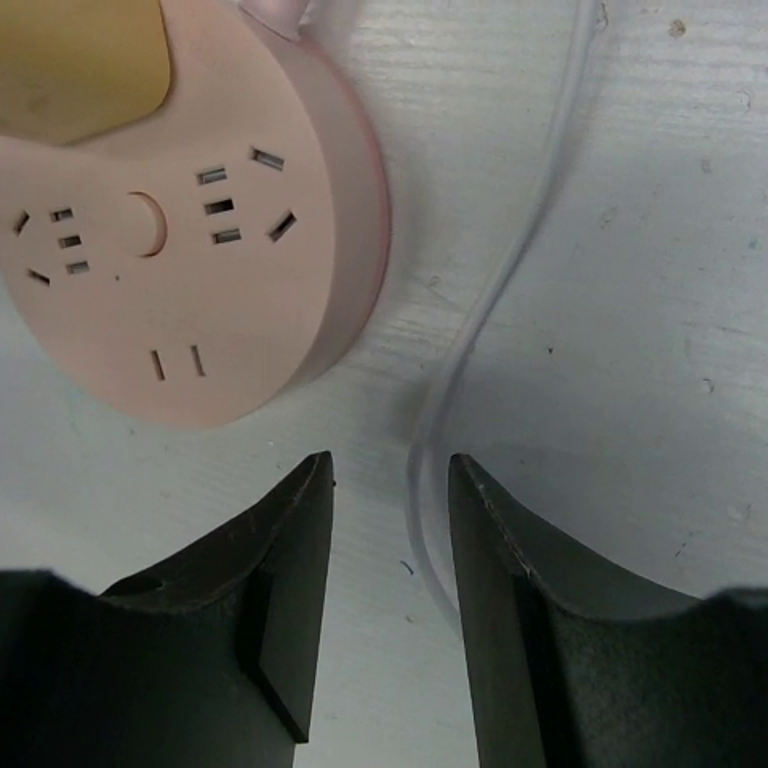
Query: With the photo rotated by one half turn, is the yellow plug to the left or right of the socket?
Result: right
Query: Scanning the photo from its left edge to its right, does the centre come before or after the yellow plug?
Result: after
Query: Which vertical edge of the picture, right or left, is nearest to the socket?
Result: left
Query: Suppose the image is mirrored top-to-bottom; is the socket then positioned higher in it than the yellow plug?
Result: yes
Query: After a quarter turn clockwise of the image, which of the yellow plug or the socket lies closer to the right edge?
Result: the yellow plug
